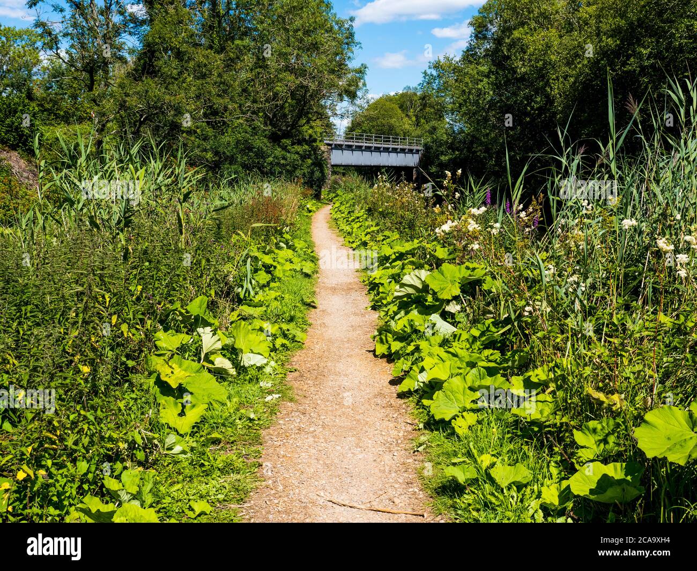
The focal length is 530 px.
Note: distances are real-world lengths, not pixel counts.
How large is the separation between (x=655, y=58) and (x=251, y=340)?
967 inches

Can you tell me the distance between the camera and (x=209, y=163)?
24516 mm

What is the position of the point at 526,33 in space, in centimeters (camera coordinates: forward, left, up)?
(3625, -1211, 1717)

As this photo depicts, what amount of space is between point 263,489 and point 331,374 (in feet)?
7.08

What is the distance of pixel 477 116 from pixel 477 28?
14.2 meters

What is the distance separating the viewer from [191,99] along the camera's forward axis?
77.8 ft

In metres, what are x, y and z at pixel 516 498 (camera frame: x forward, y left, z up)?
(3.20, -1.01, -1.28)

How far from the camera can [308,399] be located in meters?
5.16

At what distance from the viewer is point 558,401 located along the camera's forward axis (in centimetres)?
358

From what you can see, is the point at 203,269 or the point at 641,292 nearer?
the point at 641,292

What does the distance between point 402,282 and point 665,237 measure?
317cm

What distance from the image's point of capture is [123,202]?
199 inches

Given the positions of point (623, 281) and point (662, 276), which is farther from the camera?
point (623, 281)

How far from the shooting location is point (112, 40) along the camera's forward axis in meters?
25.8

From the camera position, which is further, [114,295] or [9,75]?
[9,75]

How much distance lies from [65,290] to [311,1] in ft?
104

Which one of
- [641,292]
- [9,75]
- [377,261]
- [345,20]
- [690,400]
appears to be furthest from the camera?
[9,75]

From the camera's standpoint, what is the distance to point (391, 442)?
14.2 ft

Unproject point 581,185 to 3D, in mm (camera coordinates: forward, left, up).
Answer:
(5094, -2231, 960)

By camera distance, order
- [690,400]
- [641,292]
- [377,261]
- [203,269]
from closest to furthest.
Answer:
[690,400], [641,292], [203,269], [377,261]

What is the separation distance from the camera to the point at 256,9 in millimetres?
31891

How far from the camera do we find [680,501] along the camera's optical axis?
2762 mm

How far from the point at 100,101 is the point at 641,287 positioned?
24226 mm
